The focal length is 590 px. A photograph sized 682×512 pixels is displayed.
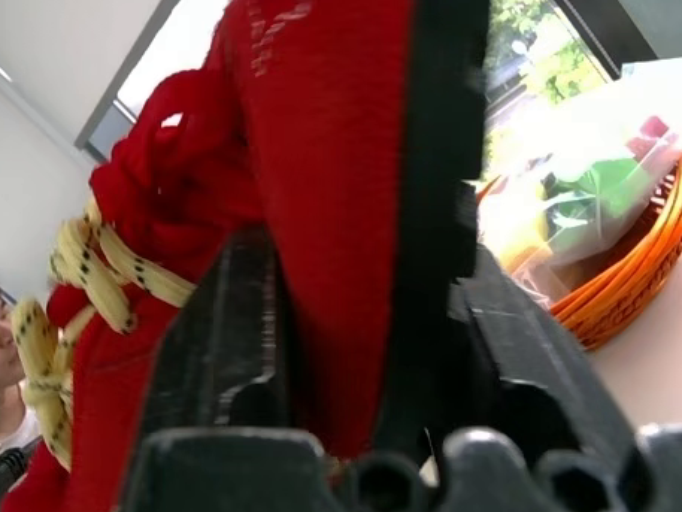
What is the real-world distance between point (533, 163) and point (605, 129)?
2.22 inches

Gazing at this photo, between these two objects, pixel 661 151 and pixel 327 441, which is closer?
pixel 327 441

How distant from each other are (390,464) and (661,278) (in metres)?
0.406

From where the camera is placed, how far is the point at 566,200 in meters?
0.396

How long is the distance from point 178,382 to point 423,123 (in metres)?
0.044

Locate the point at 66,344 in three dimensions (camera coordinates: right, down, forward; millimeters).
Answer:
(-60, 19, 126)

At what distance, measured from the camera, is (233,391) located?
0.071 m

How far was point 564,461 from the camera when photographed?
6.9 cm

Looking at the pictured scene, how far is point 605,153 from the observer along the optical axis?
1.331ft

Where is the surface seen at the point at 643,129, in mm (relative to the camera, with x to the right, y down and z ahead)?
(203, -86, 402)

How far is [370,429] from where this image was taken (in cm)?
7.7

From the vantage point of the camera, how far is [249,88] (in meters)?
0.075

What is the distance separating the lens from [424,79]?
0.073 meters

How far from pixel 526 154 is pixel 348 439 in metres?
0.447

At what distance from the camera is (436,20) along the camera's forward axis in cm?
7.2

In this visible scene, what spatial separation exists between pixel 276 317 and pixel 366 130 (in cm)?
2.5

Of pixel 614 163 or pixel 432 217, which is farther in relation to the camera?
pixel 614 163

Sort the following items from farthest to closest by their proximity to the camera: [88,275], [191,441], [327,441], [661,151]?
[661,151], [88,275], [327,441], [191,441]

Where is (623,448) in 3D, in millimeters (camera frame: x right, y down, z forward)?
(34, 23, 75)

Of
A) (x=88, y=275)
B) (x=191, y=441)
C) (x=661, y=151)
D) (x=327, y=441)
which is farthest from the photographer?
(x=661, y=151)

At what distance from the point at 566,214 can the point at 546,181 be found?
43 mm

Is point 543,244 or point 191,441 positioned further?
point 543,244

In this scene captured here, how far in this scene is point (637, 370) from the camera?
39.4 centimetres
